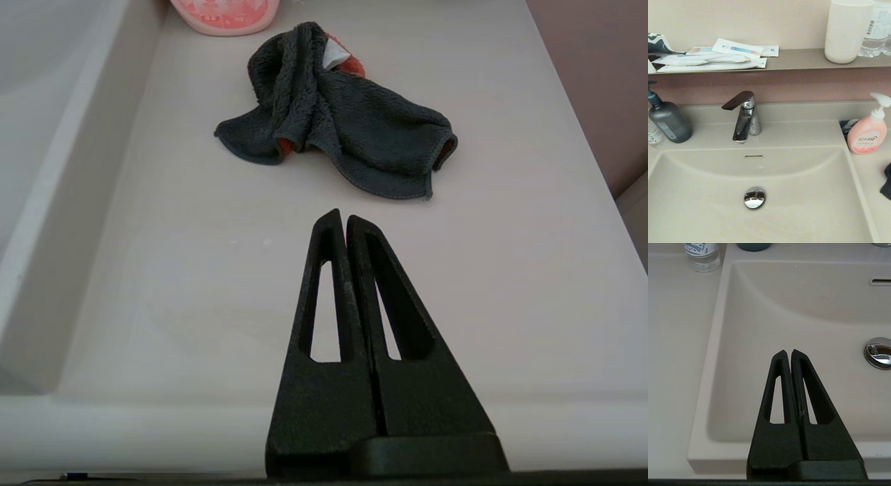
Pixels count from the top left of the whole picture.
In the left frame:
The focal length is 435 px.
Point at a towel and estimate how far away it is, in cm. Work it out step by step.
Pixel: (343, 115)
Endpoints: (248, 75), (434, 171)
Span in pixels = sqrt((434 - 248)^2 + (171 - 75)^2) = 209 px
Real span ≈ 16.7 cm
Distance from the camera = focal length * real span / span in pixels = 435 * 16.7 / 209 = 34.8 cm
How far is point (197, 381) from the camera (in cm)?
25.3
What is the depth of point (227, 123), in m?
0.349
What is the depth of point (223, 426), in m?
0.239
